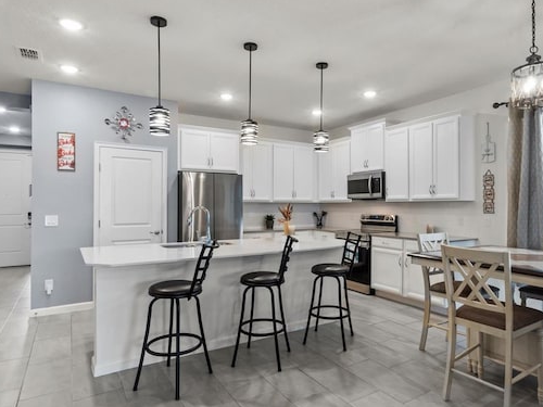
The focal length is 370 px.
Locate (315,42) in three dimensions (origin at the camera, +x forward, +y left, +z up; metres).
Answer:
(3.22, -0.39, 1.40)

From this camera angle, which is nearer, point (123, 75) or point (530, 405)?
point (530, 405)

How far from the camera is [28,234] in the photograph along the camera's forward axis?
774 centimetres

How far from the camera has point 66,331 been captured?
149 inches

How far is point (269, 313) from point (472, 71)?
10.7ft

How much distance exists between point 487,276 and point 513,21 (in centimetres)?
199

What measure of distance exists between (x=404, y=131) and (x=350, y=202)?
177cm

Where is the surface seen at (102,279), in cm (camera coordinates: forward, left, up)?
(282, 126, -57)

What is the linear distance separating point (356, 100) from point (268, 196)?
210 centimetres

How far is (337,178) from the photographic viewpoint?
20.2 ft

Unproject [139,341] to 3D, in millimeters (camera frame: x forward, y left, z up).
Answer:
(2963, 1041, -1094)

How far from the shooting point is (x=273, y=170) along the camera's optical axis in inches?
241

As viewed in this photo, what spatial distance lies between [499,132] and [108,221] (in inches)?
187

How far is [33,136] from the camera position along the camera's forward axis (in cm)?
431

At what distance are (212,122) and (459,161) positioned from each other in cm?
370

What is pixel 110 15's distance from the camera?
2.83 m

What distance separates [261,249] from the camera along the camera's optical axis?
10.8 feet

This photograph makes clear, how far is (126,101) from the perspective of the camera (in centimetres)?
479

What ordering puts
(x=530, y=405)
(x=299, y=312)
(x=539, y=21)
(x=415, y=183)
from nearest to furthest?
(x=530, y=405) < (x=539, y=21) < (x=299, y=312) < (x=415, y=183)

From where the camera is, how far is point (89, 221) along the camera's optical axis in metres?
4.59

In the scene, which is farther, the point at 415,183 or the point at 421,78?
the point at 415,183

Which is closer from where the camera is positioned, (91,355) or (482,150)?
(91,355)

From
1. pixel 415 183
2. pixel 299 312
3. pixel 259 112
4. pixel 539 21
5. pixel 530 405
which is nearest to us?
pixel 530 405
